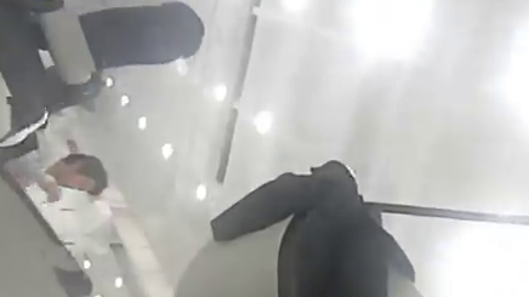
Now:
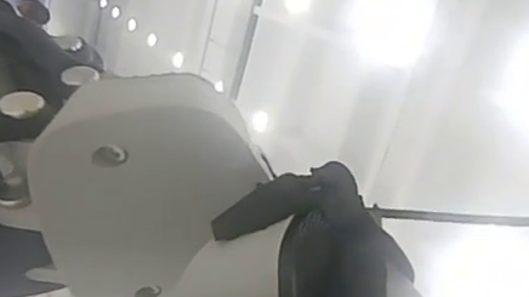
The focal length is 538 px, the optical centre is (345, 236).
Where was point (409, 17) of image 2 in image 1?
[407, 10]
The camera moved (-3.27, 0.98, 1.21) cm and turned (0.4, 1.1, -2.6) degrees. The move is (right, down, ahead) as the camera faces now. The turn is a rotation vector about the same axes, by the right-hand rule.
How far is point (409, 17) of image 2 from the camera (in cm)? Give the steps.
Match in image 1: (407, 10)
Lens distortion: small
Corrected for the turn = (407, 10) rotated by (-0.4, -1.1, 2.6) degrees = (406, 18)
Parallax in x = 406 − 409 = -3 px, too small to triangulate
Depth ≈ 565.4 cm
